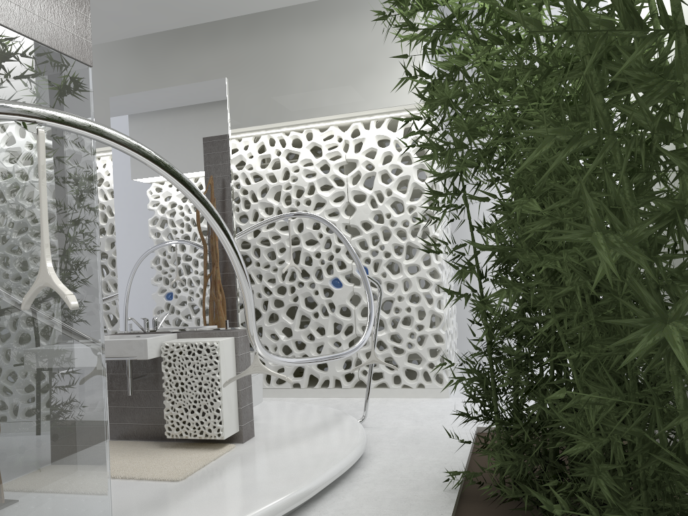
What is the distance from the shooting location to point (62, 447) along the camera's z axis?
9.11ft

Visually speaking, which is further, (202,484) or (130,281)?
(130,281)

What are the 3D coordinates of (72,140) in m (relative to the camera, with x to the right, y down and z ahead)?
(-1.35, -0.58, 2.97)

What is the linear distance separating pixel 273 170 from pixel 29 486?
4965 mm

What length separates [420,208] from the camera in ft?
21.4

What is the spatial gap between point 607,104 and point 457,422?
14.3 ft

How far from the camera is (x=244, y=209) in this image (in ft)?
23.5

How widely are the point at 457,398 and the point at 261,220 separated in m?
3.07

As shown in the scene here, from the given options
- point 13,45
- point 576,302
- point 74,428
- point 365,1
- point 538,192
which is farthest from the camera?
point 365,1

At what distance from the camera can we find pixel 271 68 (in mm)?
6631

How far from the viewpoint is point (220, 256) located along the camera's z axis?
4.72 metres

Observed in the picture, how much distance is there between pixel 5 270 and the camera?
2537 mm

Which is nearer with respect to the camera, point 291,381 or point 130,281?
point 291,381

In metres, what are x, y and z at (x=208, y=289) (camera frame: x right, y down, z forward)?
(-1.08, 0.25, 4.75)

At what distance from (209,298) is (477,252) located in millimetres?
3233

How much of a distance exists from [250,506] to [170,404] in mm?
1418

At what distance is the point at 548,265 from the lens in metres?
1.69

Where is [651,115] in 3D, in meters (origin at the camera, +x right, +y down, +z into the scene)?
(0.55, -0.25, 1.06)

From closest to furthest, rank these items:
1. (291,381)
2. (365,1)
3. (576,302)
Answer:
(576,302), (291,381), (365,1)

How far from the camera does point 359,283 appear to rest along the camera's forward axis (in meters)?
7.32

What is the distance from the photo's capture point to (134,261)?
495cm

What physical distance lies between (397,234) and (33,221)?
185 inches

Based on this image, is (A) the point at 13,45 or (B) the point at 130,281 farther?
(B) the point at 130,281
